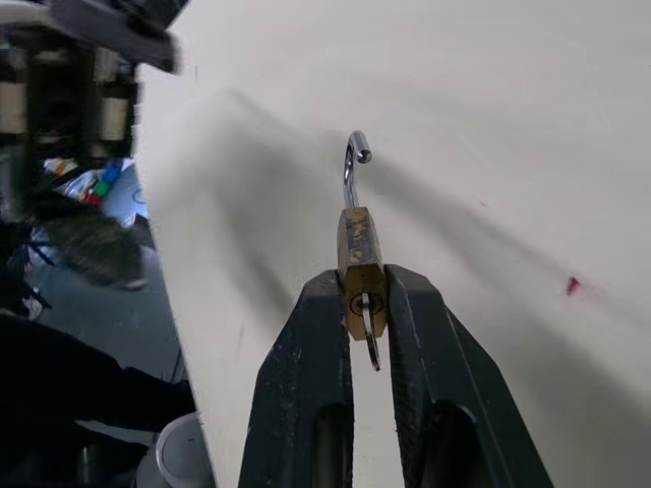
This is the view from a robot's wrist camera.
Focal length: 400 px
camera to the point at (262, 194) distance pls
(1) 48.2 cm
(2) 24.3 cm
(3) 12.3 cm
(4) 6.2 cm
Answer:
(2) 24.3 cm
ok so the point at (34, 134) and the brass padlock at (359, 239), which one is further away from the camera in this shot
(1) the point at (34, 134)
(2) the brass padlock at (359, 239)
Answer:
(1) the point at (34, 134)
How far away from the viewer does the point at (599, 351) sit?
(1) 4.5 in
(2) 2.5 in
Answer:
(1) 4.5 in
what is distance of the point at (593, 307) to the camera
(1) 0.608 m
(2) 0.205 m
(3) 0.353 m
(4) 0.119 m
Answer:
(4) 0.119 m
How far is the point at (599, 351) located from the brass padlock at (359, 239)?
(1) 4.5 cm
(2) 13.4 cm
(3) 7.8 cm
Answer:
(3) 7.8 cm
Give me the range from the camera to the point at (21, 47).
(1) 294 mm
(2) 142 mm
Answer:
(2) 142 mm
